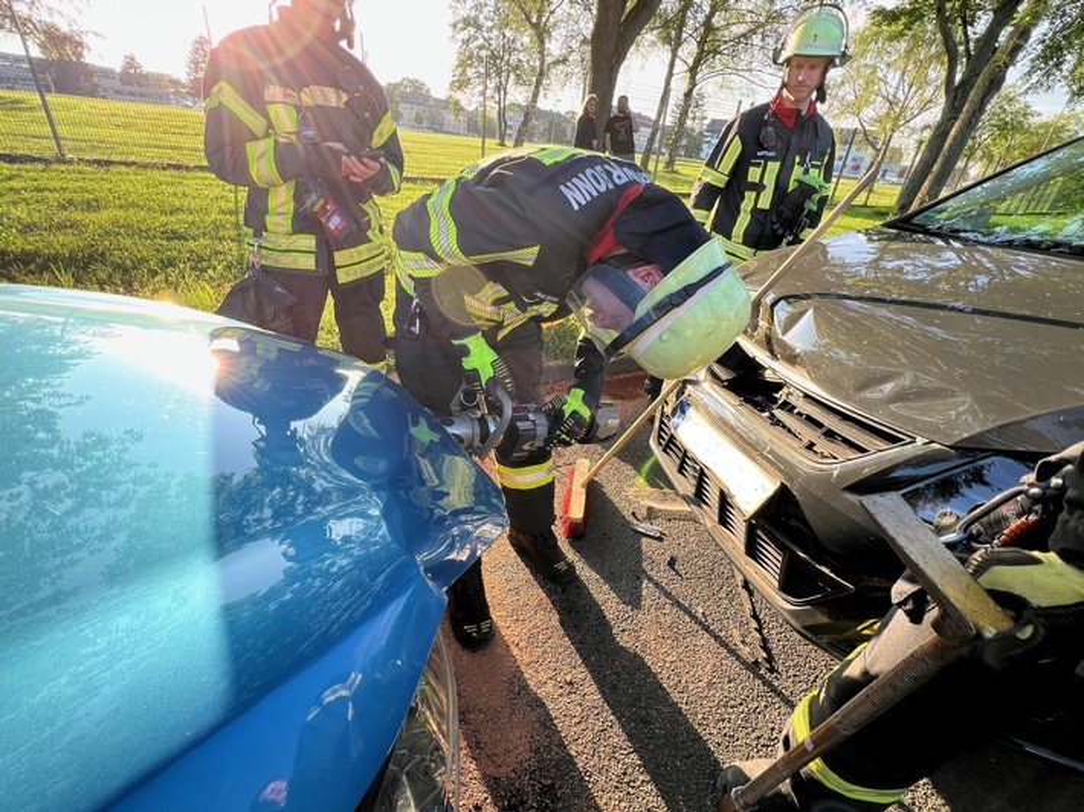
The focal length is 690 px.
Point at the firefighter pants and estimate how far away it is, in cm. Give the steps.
Location: (441, 386)
Edge pixels: (399, 286), (554, 518)
Apparent size = √((554 − 399)² + (518 − 286)²) = 279 px
Real size ≈ 76.1 cm
Depth = focal length × real size ÷ apparent size = 690 × 76.1 ÷ 279 = 188.2 cm
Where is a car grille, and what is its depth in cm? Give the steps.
Location: (803, 418)
Edge pixels: (712, 380), (909, 441)
Apparent size = √((909 − 712)² + (441 − 380)²) = 206 px
Real size ≈ 48.9 cm
Depth = focal length × real size ÷ apparent size = 690 × 48.9 ÷ 206 = 163.8 cm
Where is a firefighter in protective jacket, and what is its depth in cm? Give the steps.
Location: (507, 298)
Edge pixels: (457, 637), (558, 151)
Apparent size = √((558 − 457)² + (637 − 151)²) = 496 px
Real size ≈ 109.5 cm
Depth = focal length × real size ÷ apparent size = 690 × 109.5 ÷ 496 = 152.3 cm
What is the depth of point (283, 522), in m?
0.916
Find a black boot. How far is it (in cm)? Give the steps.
Location: (469, 609)
Edge pixels: (467, 568), (472, 647)
Apparent size = √((472 − 467)² + (647 − 568)²) = 79 px
Real size ≈ 19.9 cm
Depth = focal length × real size ÷ apparent size = 690 × 19.9 ÷ 79 = 173.8 cm
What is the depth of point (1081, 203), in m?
2.097
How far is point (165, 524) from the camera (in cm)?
87.4
